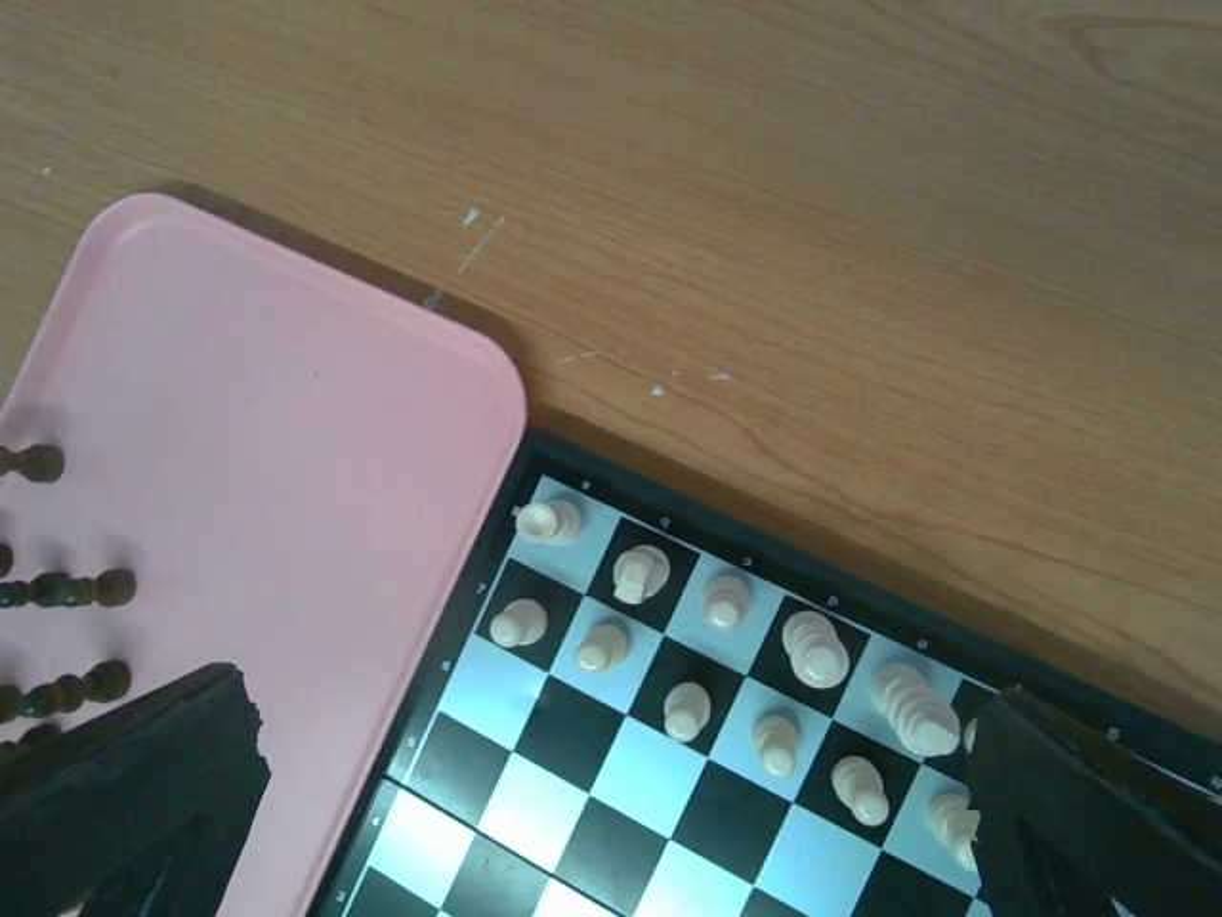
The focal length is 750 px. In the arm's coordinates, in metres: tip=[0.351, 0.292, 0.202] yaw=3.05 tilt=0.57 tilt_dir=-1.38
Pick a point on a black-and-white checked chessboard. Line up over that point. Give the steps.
Black-and-white checked chessboard: at (531, 793)
Going straight down, the gripper lands at: (703, 604)
Error right in the picture: about -0.064 m
Error up in the picture: about -0.071 m
Picture right, in the arm's axes = (cos(yaw), sin(yaw)) = (cos(3.05), sin(3.05)) = (-0.996, 0.091)
Picture up, in the arm's axes = (-sin(yaw), cos(yaw)) = (-0.091, -0.996)
Move = error right * picture right + error up * picture up = -0.064 * (-0.996, 0.091) + (-0.071) * (-0.091, -0.996) = (0.070, 0.065) m
Goal = tip + move = (0.351, 0.292) + (0.070, 0.065) = (0.421, 0.357) m
Length of the move = sqrt(0.070^2 + 0.065^2) = 0.096 m
Lined up before the move (within 0.02 m)? 0.096 >= 0.02, so no
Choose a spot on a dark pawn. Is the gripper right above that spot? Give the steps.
Dark pawn: at (41, 463)
Going straight down, the gripper lands at: (703, 604)
Error right in the picture: about -0.288 m
Error up in the picture: about 0.051 m
Picture right, in the arm's axes = (cos(yaw), sin(yaw)) = (cos(3.05), sin(3.05)) = (-0.996, 0.091)
Picture up, in the arm's axes = (-sin(yaw), cos(yaw)) = (-0.091, -0.996)
Move = error right * picture right + error up * picture up = -0.288 * (-0.996, 0.091) + 0.051 * (-0.091, -0.996) = (0.282, -0.077) m
Goal = tip + move = (0.351, 0.292) + (0.282, -0.077) = (0.633, 0.215) m
Length of the move = sqrt(0.282^2 + (-0.077)^2) = 0.292 m
Lined up (within 0.02 m)? 0.292 >= 0.02, so no
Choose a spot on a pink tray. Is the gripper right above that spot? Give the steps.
Pink tray: at (291, 440)
Going straight down, the gripper lands at: (703, 604)
Error right in the picture: about -0.173 m
Error up in the picture: about 0.059 m
Picture right, in the arm's axes = (cos(yaw), sin(yaw)) = (cos(3.05), sin(3.05)) = (-0.996, 0.091)
Picture up, in the arm's axes = (-sin(yaw), cos(yaw)) = (-0.091, -0.996)
Move = error right * picture right + error up * picture up = -0.173 * (-0.996, 0.091) + 0.059 * (-0.091, -0.996) = (0.167, -0.075) m
Goal = tip + move = (0.351, 0.292) + (0.167, -0.075) = (0.518, 0.217) m
Length of the move = sqrt(0.167^2 + (-0.075)^2) = 0.183 m
Lined up (within 0.02 m)? 0.183 >= 0.02, so no
